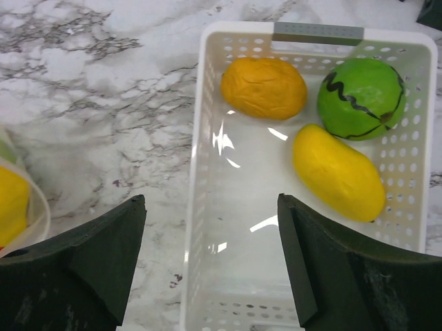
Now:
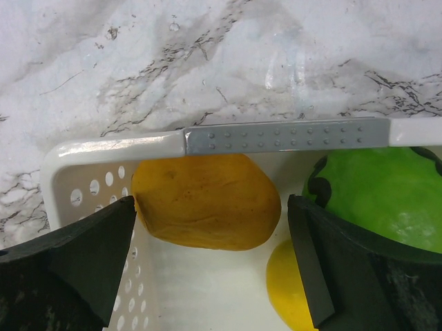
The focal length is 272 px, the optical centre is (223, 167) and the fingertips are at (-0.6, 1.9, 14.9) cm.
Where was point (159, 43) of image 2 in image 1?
[242, 17]
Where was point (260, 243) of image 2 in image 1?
[290, 116]
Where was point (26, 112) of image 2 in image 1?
[156, 43]
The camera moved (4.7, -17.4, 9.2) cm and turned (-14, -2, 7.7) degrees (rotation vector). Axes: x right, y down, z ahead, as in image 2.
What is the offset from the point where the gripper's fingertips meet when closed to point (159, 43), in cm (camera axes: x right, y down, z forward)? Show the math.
In image 1: (242, 17)
Lens distortion: small
With the camera's turn undone = (242, 17) rotated by (14, 2, -7.7) degrees = (227, -88)
Disparity in y = -88 - 43 = -131 px
Pixels from centre = -88 - 167 = -255 px
Depth = (focal length * move down - pixels from centre * move ahead) / disparity = (272 * (-17.4) - (-255) * 9.2) / (-131) = (-4732.8 - (-2346)) / (-131) = -2386.8 / (-131) = 18.2 cm
Right of the camera = (x - centre x) * depth / focal length = (159 - 223) * 18.2 / 272 = -4.3 cm
Down from the camera = (y - centre y) * depth / focal length = (43 - 167) * 18.2 / 272 = -8.3 cm
Offset = (right, down, depth) - fingertips = (-4.3, -8.3, 18.2) - (-0.6, 1.9, 14.9) = (-3.7, -10.2, 3.3) cm
Between the fingers? no
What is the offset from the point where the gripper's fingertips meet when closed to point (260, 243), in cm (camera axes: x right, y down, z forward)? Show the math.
In image 1: (290, 116)
Lens distortion: small
With the camera's turn undone = (290, 116) rotated by (14, 2, -7.7) degrees = (293, 31)
Disparity in y = 31 - 243 = -212 px
Pixels from centre = 31 - 167 = -136 px
Depth = (focal length * move down - pixels from centre * move ahead) / disparity = (272 * (-17.4) - (-136) * 9.2) / (-212) = (-4732.8 - (-1251.2)) / (-212) = -3481.6 / (-212) = 16.4 cm
Right of the camera = (x - centre x) * depth / focal length = (260 - 223) * 16.4 / 272 = 2.2 cm
Down from the camera = (y - centre y) * depth / focal length = (243 - 167) * 16.4 / 272 = 4.6 cm
Offset = (right, down, depth) - fingertips = (2.2, 4.6, 16.4) - (-0.6, 1.9, 14.9) = (2.8, 2.7, 1.5) cm
Between the fingers? no
